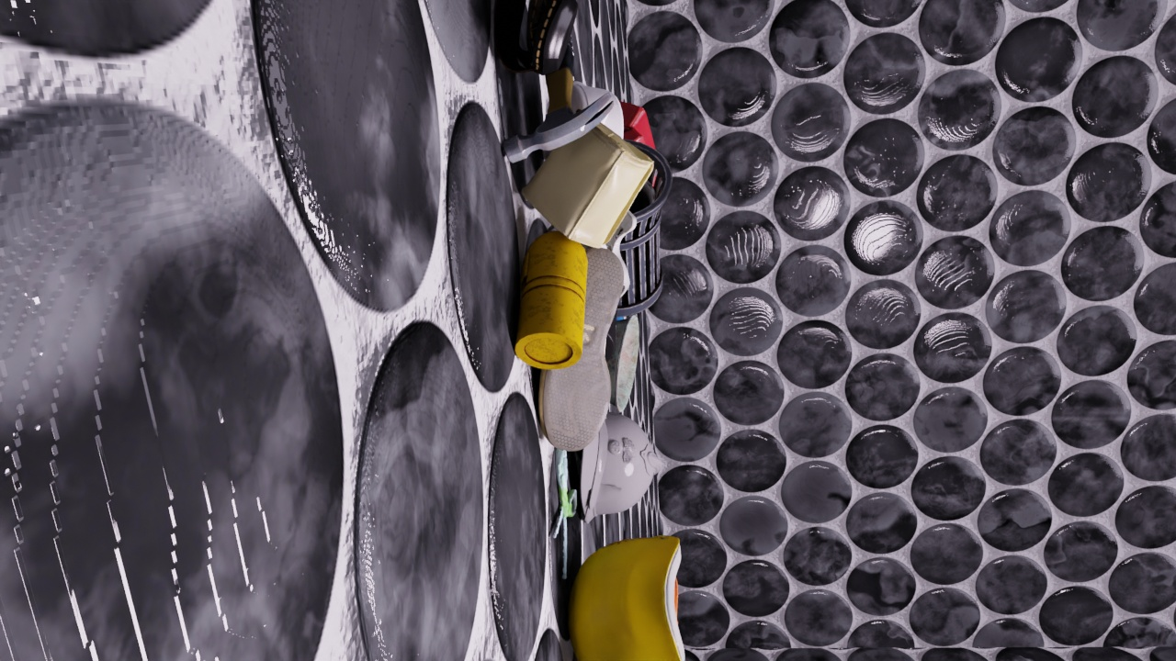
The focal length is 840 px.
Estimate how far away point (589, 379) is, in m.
0.97
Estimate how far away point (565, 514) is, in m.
1.08
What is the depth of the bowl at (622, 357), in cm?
133.1
